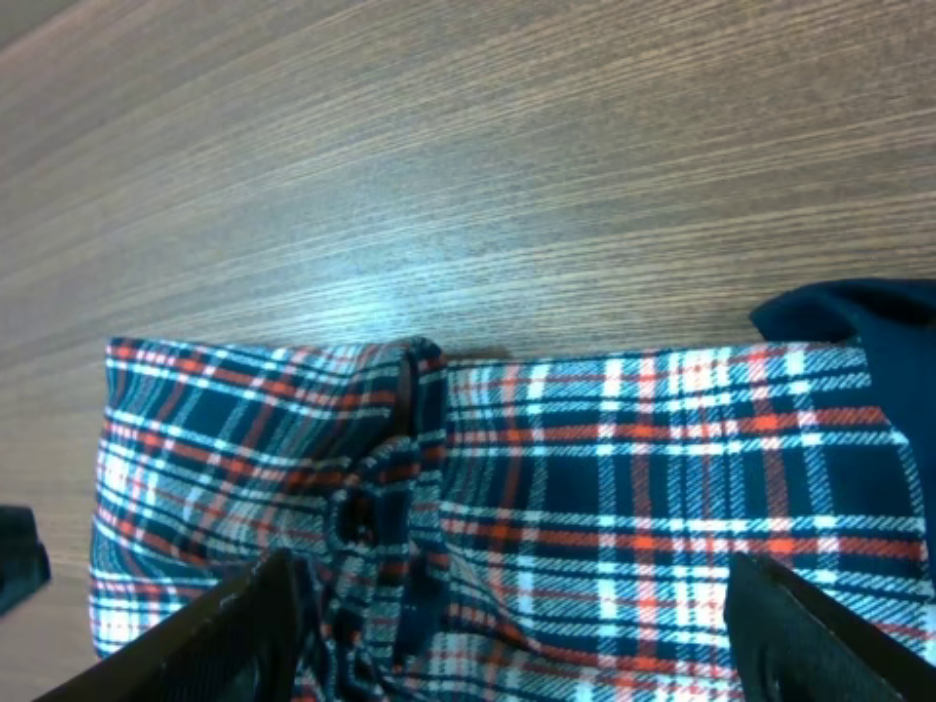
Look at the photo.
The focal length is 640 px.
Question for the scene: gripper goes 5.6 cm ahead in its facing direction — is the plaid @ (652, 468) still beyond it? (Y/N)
Y
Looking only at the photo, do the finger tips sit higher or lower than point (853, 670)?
higher
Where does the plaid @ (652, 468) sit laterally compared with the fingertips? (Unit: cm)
right by 3.9 cm
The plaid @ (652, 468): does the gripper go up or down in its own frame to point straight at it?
down
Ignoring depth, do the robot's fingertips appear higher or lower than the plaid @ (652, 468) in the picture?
lower
